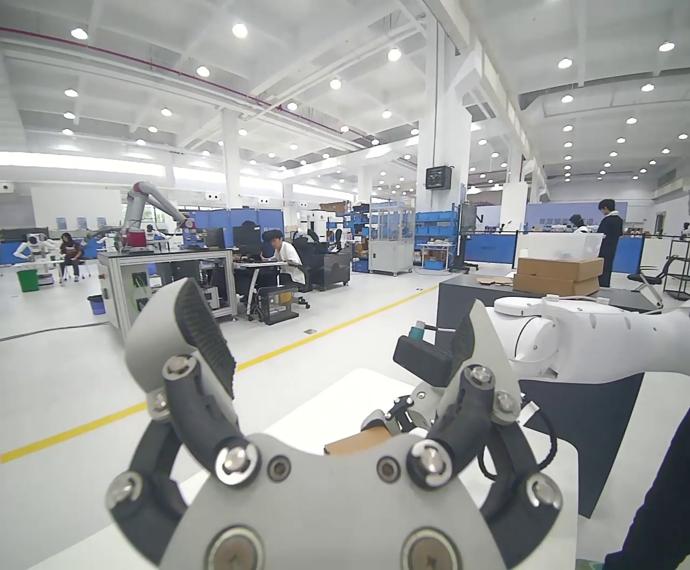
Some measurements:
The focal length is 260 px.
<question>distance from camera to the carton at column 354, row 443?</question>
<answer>0.29 m or so.</answer>
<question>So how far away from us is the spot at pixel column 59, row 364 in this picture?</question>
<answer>The camera is 2.13 m from the spot at pixel column 59, row 364.</answer>
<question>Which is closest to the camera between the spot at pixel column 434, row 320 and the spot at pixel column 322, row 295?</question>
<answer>Pretty sure it's the spot at pixel column 434, row 320.</answer>
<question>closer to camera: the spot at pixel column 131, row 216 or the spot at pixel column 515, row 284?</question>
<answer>Closer: the spot at pixel column 515, row 284</answer>
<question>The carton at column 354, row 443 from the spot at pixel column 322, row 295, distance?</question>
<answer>That's roughly 4.07 m.</answer>
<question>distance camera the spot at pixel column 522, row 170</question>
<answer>About 6.30 m.</answer>
